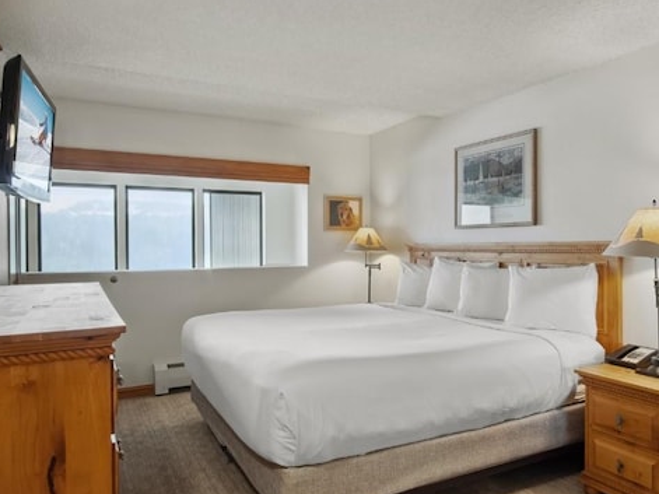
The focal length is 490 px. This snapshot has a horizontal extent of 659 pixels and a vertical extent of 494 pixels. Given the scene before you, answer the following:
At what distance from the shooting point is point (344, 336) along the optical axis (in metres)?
2.92

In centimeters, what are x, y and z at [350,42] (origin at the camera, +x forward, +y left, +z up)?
(292, -13, 121)

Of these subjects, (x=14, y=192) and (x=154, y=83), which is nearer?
(x=14, y=192)

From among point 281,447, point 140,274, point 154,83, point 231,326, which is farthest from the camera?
point 140,274

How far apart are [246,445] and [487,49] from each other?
2621mm

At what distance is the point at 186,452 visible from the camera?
322 cm

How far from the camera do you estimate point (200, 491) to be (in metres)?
2.71

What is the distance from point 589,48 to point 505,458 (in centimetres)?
242

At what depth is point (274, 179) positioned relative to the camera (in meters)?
5.13

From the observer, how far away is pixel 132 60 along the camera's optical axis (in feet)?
10.7

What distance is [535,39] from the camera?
2842 mm

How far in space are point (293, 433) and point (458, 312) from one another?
7.09ft

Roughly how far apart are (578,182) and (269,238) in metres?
3.27

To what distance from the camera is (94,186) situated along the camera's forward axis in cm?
469

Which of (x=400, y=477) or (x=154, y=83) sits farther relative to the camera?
(x=154, y=83)

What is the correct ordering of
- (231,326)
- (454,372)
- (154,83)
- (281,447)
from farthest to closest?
1. (154,83)
2. (231,326)
3. (454,372)
4. (281,447)

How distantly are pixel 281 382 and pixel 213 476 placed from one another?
3.97 ft

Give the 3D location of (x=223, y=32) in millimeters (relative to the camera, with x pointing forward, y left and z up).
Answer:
(2810, 597, 1205)

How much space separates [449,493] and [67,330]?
2223mm

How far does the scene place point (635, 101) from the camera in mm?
2969

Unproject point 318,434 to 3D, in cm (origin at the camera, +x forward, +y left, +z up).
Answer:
(202, 4, -77)

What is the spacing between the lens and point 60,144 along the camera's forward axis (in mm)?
4300

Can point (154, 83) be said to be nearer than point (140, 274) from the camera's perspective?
Yes
